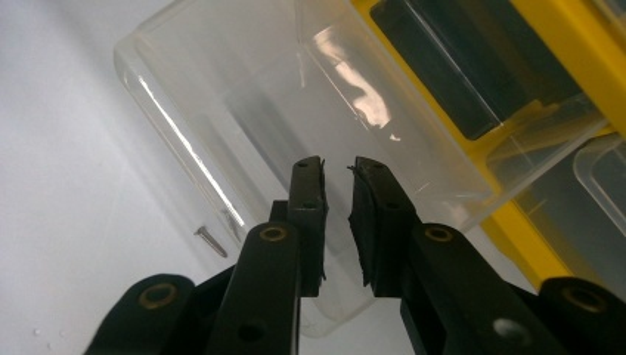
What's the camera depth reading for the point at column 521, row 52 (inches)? 7.4
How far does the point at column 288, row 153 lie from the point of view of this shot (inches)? 8.1
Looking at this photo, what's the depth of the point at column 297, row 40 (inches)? 8.4
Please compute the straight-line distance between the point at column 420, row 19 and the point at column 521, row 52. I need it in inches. 2.5
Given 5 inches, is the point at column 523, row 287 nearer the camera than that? no
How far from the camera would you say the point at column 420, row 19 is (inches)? 7.5
